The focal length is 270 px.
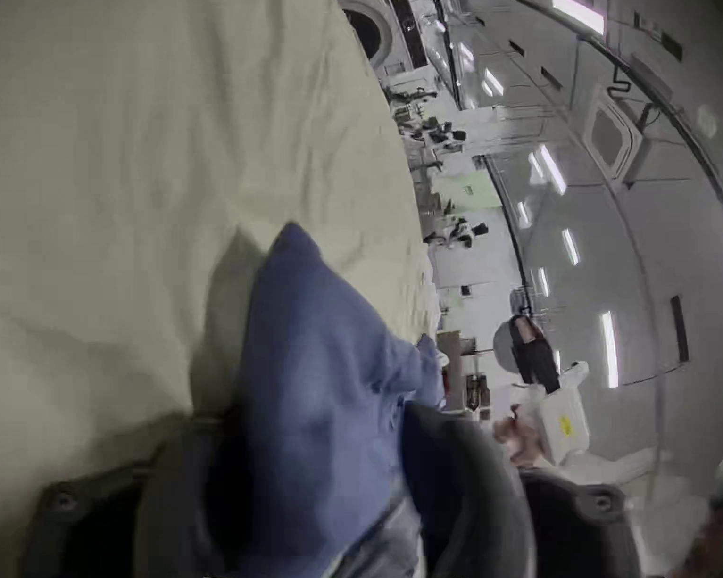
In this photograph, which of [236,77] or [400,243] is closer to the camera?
[236,77]

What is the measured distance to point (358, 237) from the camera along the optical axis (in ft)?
0.827

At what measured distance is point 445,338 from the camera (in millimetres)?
3690

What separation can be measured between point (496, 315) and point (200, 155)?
256.92 inches

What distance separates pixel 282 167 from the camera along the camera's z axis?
0.130 m

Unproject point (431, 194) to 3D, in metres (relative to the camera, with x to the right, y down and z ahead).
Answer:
(1.340, -1.753, 4.781)

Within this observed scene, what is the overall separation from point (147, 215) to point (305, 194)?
0.110 metres

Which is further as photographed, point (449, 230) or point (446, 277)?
point (446, 277)

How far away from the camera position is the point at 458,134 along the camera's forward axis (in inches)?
153.05

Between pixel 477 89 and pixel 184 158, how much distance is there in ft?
28.645

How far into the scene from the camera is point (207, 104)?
75 millimetres

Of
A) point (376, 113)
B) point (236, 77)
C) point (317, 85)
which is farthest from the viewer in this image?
point (376, 113)

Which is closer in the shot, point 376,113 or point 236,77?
point 236,77

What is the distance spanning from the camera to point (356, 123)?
294 millimetres

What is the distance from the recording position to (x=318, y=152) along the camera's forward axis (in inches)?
6.98

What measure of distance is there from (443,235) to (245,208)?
4.383m

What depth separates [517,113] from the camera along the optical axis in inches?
203.59

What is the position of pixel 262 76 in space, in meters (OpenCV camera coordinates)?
(-0.050, -0.117, 0.109)

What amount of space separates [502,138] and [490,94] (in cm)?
154.1

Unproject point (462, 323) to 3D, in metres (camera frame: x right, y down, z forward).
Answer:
(2.324, 0.779, 5.906)

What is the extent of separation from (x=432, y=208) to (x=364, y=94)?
482.2 cm

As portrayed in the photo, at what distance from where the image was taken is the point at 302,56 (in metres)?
0.159

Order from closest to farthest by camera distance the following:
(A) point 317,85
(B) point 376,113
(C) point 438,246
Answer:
1. (A) point 317,85
2. (B) point 376,113
3. (C) point 438,246
